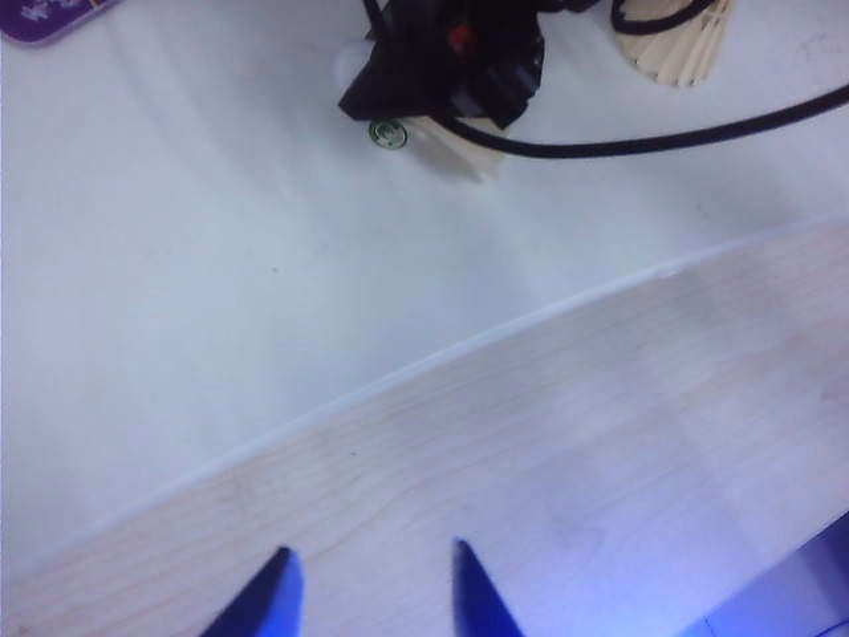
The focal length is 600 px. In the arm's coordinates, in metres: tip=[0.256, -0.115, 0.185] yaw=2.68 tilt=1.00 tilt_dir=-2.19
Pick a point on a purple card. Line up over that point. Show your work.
Purple card: pixel (36, 20)
Going straight down, the gripper lands at: (307, 601)
Offset right in the picture ≈ -0.137 m
Offset up in the picture ≈ 0.206 m
Picture right, in the arm's axes = (cos(yaw), sin(yaw)) = (cos(2.68), sin(2.68)) = (-0.895, 0.445)
Picture up, in the arm's axes = (-sin(yaw), cos(yaw)) = (-0.445, -0.895)
Move = offset right × picture right + offset up × picture up = -0.137 × (-0.895, 0.445) + 0.206 × (-0.445, -0.895) = (0.031, -0.245) m
Goal = tip + move = (0.256, -0.115) + (0.031, -0.245) = (0.287, -0.360) m
Length of the move = √(0.031² + (-0.245)²) = 0.247 m
Lined up before the move (within 0.02 m)? 0.247 ≥ 0.02, so no
